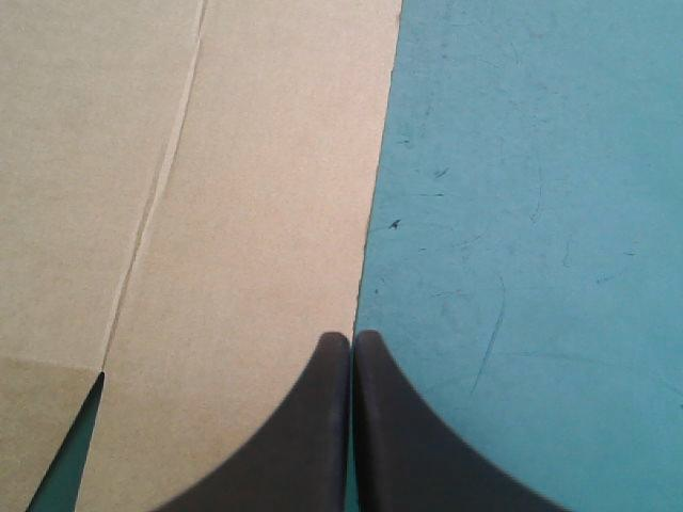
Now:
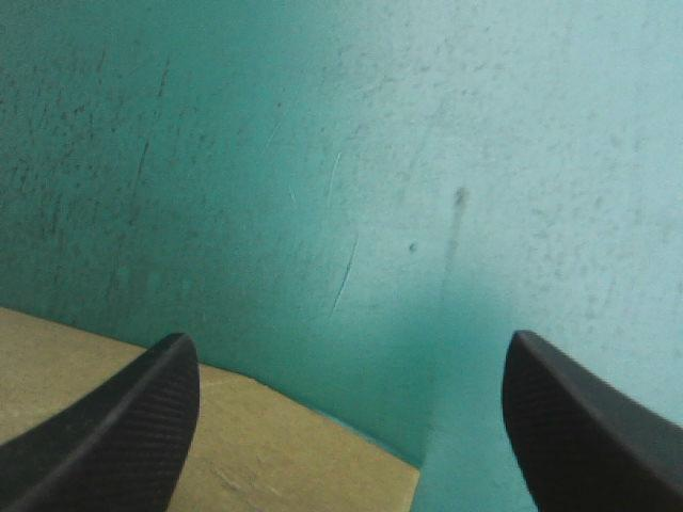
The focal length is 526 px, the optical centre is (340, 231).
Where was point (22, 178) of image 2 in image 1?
out of view
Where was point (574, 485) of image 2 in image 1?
on the gripper
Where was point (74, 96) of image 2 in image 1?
out of view
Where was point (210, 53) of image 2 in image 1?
out of view
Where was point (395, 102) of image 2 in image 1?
out of view
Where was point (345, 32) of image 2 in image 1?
out of view
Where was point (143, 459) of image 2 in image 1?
on the gripper
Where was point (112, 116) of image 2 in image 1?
out of view
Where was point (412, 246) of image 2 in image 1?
out of view
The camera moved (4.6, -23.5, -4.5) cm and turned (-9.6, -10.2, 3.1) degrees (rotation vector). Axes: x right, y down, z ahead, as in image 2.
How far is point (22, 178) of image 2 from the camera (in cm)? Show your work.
In image 1: out of view, so can't triangulate
Estimated depth ≈ 35.0 cm
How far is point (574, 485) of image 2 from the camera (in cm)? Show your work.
In image 1: it moves with the camera, so can't triangulate
Estimated depth ≈ 8.9 cm
